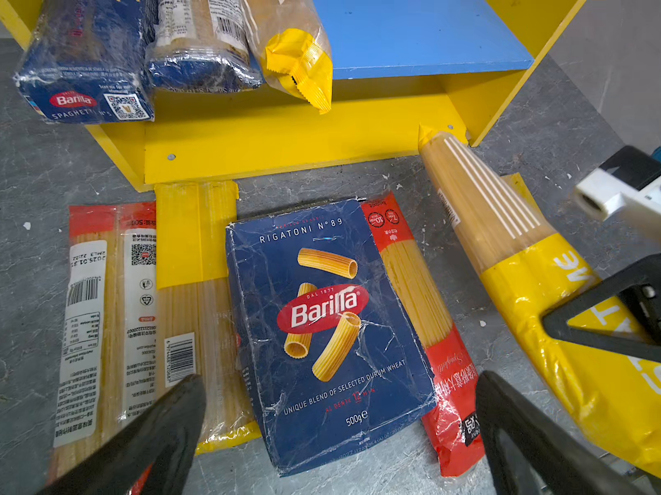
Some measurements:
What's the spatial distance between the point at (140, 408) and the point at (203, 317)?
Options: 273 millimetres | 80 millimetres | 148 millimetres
80 millimetres

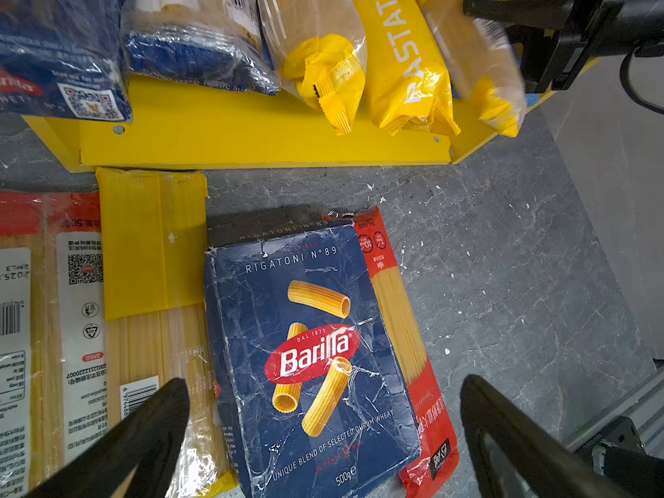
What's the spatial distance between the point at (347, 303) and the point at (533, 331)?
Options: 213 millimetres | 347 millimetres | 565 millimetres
347 millimetres

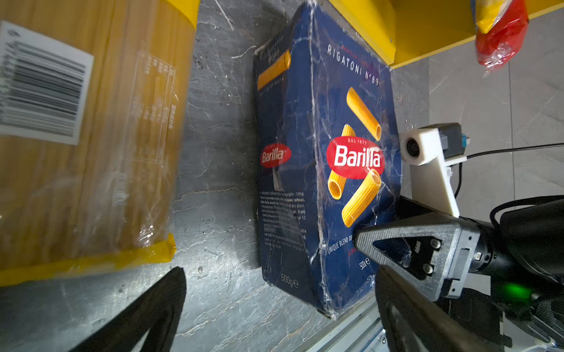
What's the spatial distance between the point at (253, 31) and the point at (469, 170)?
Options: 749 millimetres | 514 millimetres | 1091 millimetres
749 millimetres

